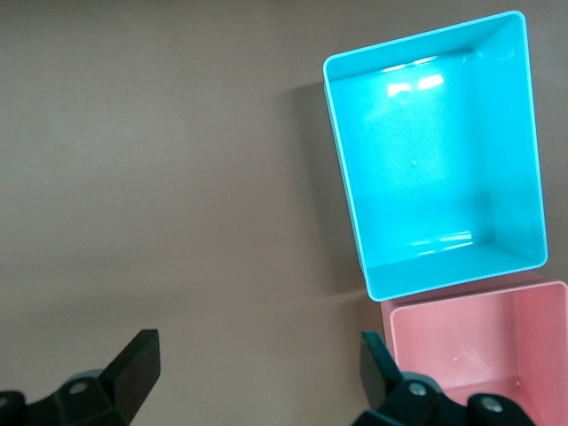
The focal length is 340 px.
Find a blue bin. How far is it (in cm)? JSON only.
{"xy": [432, 111], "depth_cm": 51.0}
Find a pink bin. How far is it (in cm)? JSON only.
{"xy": [490, 336], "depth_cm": 57.4}
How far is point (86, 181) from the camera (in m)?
0.532
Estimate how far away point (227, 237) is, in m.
0.548
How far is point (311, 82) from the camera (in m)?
0.503
